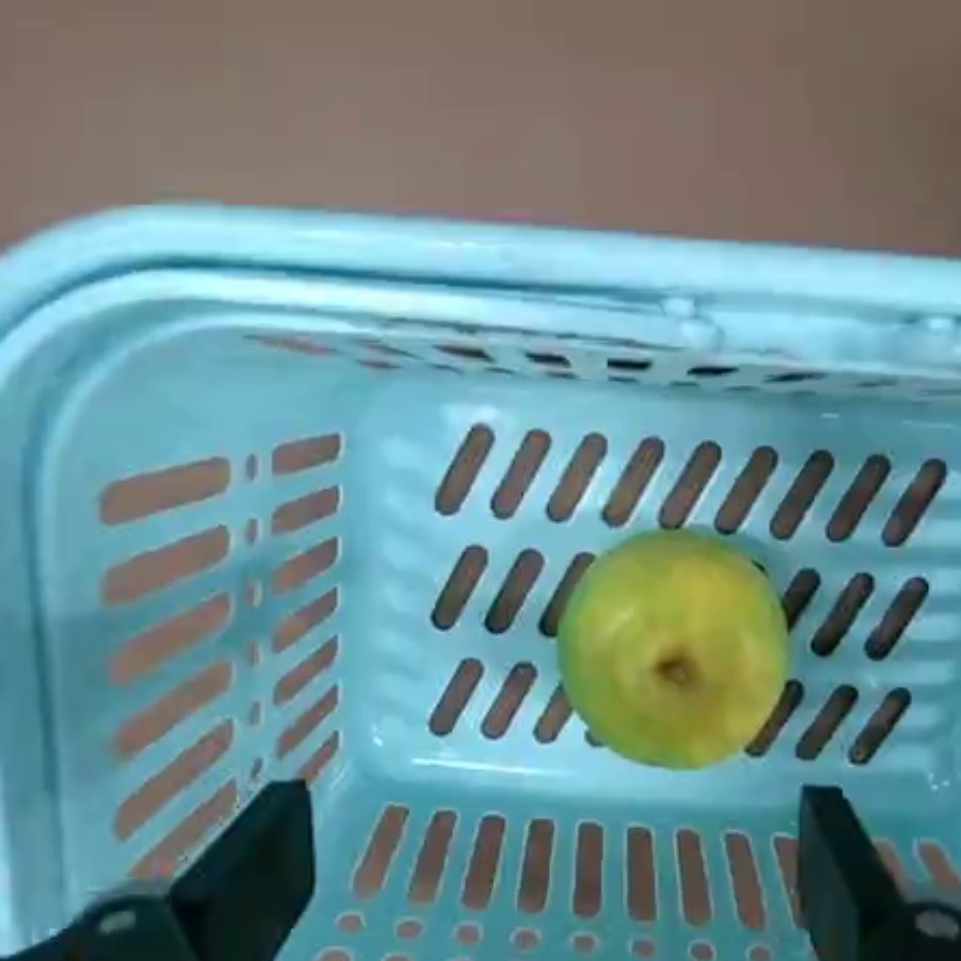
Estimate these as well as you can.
How far is the green apple at (671, 651) in front of your fingers, counting only the gripper's forward direction?
A: 7 cm B: 11 cm C: 3 cm D: 5 cm
B: 11 cm
To get the tool pointing straight at the light blue basket at (561, 257), which way do I go and by how much?
A: 0 cm to the right and 10 cm down B: 0 cm to the right and 10 cm up
B: 0 cm to the right and 10 cm up
How far off is the light blue basket at (561, 257) from whoever took this picture?
A: 3 cm B: 14 cm C: 8 cm D: 5 cm
B: 14 cm
right of the claw: the green apple at (671, 651)?
A: No B: Yes
B: Yes
